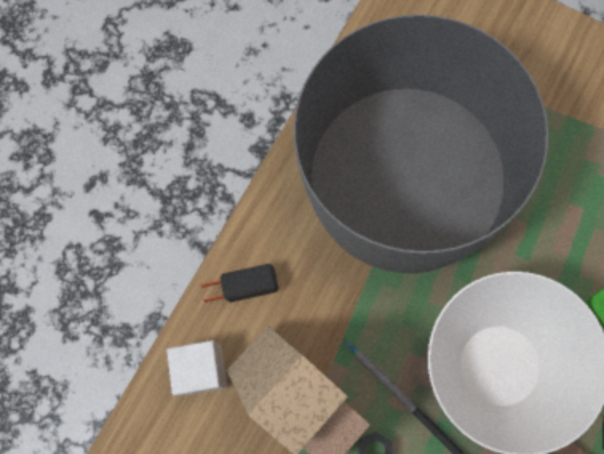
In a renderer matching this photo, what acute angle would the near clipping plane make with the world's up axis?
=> 74 degrees.
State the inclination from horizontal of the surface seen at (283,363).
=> 67 degrees.
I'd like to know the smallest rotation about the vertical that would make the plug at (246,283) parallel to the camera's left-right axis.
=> 12 degrees.
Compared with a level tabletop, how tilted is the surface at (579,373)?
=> 62 degrees.
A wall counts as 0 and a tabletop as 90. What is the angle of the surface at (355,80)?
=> 5 degrees.
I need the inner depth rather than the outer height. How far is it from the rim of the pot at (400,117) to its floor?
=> 104 mm.
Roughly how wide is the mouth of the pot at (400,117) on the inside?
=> 179 mm.
